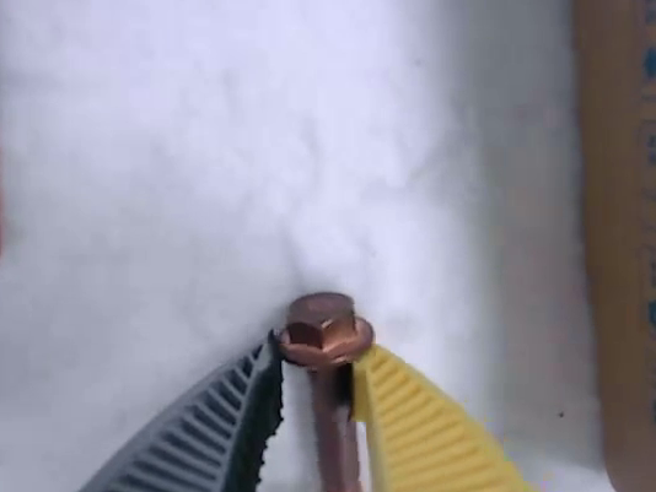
[request] Nearer to camera: the spot at (650, 113), or the spot at (176, 298)?
[reply] the spot at (650, 113)
[request] Compute the depth of the spot at (112, 326) in camera coordinates.
[reply] ~13 centimeters
[request] Tell me how far into the scene the spot at (165, 441) sits, measured from the camera.
[reply] ~9 centimeters
[request] Please tell me the depth of the spot at (467, 329) as seen from the camera.
[reply] ~14 centimeters
[request] What is the depth value of the spot at (246, 334)?
[reply] ~14 centimeters
[request] Tell me the distance from the camera to the spot at (404, 31).
[reply] ~12 centimeters
